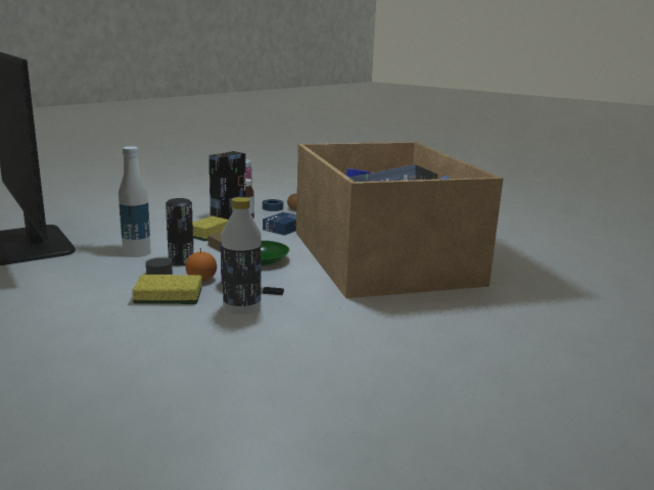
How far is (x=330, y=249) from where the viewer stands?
1248 mm

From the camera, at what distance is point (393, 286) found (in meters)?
1.189

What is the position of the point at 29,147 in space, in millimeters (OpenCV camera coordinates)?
(-536, -176, 1118)

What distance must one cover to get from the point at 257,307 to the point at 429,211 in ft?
1.188

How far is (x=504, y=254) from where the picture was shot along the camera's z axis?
1437 millimetres

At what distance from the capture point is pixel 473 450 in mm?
754

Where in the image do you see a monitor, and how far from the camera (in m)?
(18, 166), 1.263 m

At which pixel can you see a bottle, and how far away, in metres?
(134,207), 1.299 metres

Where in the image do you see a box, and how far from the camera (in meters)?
(280,224), 1.510 meters

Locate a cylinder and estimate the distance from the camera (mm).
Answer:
(158,266), 1212 mm

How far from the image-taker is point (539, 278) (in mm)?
1304

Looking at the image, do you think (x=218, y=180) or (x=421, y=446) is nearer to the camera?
(x=421, y=446)

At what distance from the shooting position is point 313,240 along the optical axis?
137.6cm

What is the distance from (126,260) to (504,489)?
35.75 inches

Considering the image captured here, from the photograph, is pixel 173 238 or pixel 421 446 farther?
pixel 173 238

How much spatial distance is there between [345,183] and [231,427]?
51.1cm

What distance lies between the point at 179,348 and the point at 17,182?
2.037 ft

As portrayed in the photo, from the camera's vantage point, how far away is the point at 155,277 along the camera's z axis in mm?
1161

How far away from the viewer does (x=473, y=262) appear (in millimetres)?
1222

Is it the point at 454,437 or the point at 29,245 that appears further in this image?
the point at 29,245

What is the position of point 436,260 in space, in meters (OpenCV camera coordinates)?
(0.210, 0.030, 1.198)
